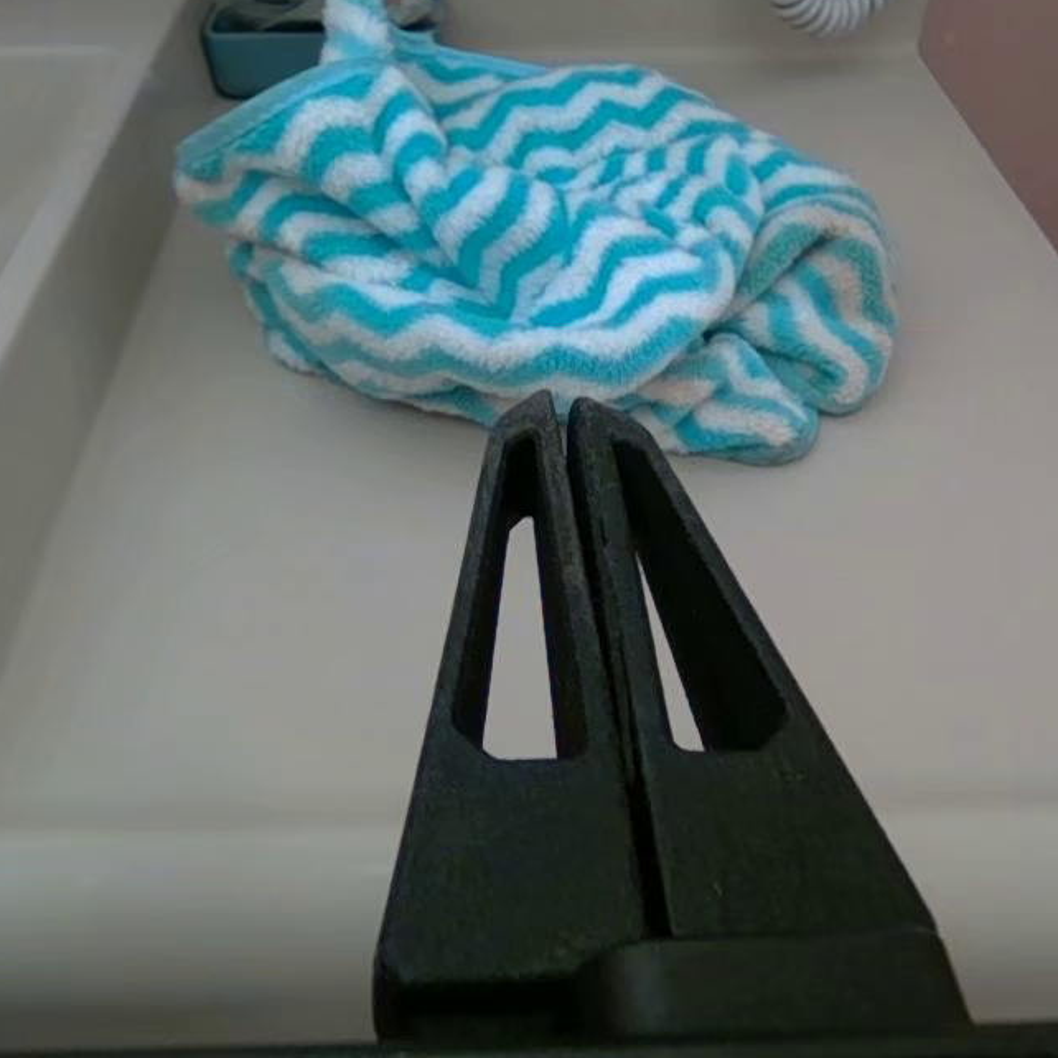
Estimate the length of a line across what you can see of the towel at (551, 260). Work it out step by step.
True size ≈ 21.6 cm
Edges: (244, 102), (846, 412)
Apparent size = √((846 - 244)² + (412 - 102)²) = 677 px
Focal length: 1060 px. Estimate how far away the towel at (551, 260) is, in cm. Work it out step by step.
Depth = focal length × true size / apparent size = 1060 × 21.6 / 677 = 33.8 cm
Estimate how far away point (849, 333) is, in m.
0.350
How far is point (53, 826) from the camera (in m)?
0.277
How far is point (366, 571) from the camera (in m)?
0.330
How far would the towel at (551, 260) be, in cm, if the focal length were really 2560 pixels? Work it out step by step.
Depth = focal length × true size / apparent size = 2560 × 21.6 / 677 = 81.7 cm
